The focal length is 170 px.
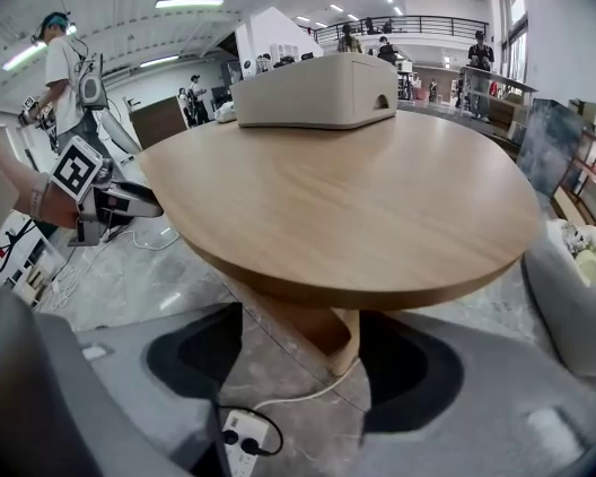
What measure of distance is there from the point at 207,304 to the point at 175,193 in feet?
1.78

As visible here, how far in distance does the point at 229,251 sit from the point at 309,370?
45.6 centimetres

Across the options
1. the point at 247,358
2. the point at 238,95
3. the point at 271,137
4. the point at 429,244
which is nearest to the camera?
the point at 429,244

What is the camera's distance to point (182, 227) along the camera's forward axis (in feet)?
0.26

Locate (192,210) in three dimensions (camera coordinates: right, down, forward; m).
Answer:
(-0.061, -0.015, 0.088)

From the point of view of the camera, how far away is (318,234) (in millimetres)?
64

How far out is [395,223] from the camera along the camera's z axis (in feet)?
0.25

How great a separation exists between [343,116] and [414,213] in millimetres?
158

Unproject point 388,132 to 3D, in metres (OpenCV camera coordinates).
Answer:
(0.087, -0.098, 0.133)

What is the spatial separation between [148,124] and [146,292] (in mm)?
1514

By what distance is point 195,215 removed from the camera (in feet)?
0.28

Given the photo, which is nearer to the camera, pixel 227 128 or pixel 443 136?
pixel 443 136

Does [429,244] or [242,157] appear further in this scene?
[242,157]

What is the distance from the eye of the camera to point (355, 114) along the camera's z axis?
6.46 inches

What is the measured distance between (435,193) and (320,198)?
58 mm

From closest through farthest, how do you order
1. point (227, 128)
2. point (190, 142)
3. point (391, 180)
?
point (391, 180) → point (190, 142) → point (227, 128)

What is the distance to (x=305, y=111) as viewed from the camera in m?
0.18

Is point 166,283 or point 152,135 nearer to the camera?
point 166,283

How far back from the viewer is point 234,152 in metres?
0.16

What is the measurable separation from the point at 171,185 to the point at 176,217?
0.07 metres

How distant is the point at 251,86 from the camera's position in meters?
0.21

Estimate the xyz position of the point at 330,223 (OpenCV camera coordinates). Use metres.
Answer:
(0.013, -0.006, 0.068)

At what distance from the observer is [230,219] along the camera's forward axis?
0.254 feet
